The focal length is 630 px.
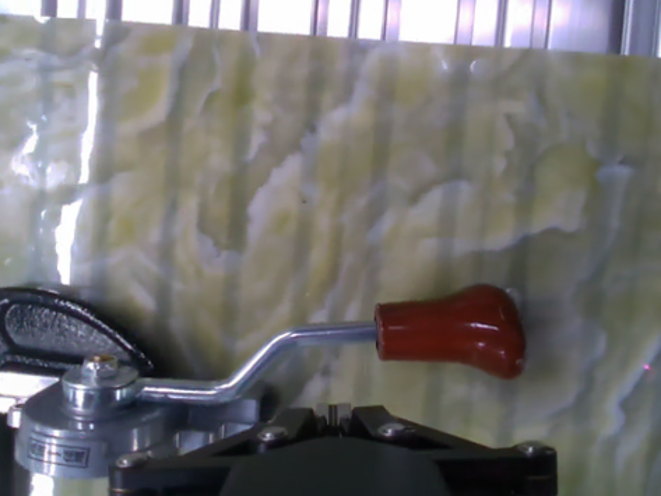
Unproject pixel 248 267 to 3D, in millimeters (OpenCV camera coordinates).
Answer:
(-47, 11, 363)

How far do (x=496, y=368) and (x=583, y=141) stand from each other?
5.11 inches

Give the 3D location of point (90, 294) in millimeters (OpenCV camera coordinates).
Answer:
(-142, 27, 377)

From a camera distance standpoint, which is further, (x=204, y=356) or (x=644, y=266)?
(x=204, y=356)

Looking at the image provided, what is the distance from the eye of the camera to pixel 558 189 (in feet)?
1.11

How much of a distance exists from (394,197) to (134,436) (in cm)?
17.9

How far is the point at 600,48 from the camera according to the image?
1.090 ft

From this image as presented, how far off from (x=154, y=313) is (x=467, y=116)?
0.692 feet

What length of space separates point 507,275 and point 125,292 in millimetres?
220

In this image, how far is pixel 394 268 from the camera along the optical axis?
1.154ft

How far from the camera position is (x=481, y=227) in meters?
0.34

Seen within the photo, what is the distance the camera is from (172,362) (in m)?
0.37

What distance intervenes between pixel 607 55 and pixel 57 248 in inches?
12.87

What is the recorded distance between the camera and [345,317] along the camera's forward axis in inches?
14.05

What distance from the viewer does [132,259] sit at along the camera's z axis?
0.37 m

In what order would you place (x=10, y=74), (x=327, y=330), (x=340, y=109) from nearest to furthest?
(x=327, y=330)
(x=340, y=109)
(x=10, y=74)

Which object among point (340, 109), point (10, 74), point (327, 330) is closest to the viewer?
point (327, 330)

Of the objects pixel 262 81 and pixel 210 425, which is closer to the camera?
pixel 210 425

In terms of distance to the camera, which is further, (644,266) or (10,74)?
(10,74)

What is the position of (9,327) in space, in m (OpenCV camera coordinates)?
(-0.185, 0.046, 0.371)

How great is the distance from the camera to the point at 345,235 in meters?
0.35

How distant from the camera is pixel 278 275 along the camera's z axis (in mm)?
361

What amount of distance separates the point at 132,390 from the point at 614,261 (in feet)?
0.84
